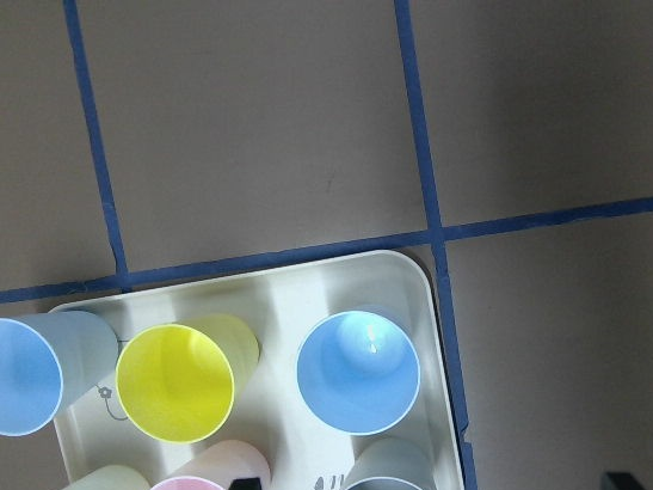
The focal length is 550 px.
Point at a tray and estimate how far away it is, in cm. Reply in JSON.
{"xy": [282, 301], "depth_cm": 41.5}
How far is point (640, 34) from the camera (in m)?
0.372
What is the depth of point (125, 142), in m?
0.408
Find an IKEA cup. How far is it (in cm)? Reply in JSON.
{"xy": [182, 371], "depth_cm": 39.8}
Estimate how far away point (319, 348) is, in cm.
37.4
